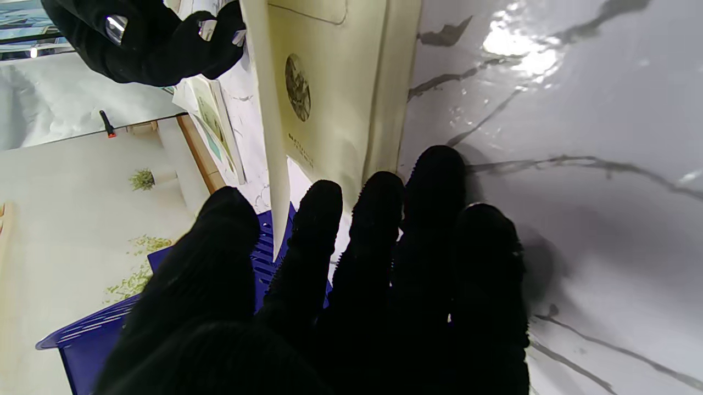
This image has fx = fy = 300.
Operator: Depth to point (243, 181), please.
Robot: 0.442m.
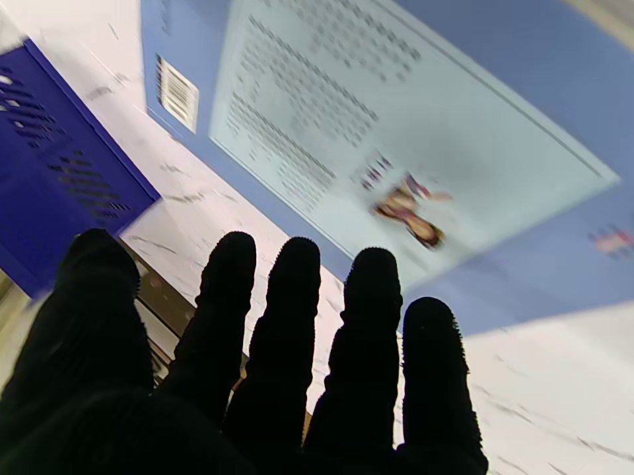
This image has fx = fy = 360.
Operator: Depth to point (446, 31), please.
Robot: 0.108m.
